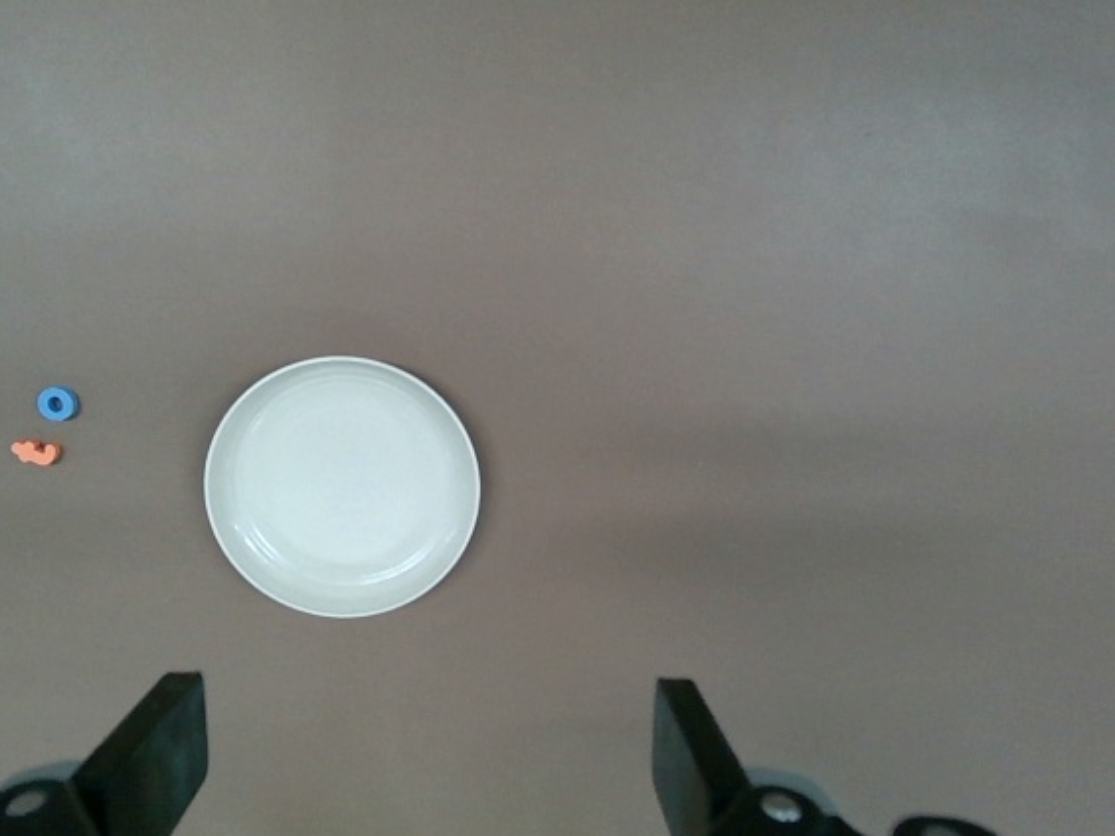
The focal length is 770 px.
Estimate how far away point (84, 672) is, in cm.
60.4
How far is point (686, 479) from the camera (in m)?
0.590
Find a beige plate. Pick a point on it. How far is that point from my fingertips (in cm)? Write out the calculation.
Where the fingertips would meet: at (436, 694), depth ≈ 16.4 cm
Beige plate: at (344, 487), depth ≈ 57.4 cm
Ahead = object depth - fingertip depth = 57.4 - 16.4 = 41.0 cm
Right of the fingertips ≈ -9.6 cm
Down from the fingertips ≈ -0.7 cm
Straight-line distance = √(ahead² + right² + down²) = √(41.0² + (-9.6)² + (-0.7)²) = 42.1 cm
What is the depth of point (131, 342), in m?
0.551
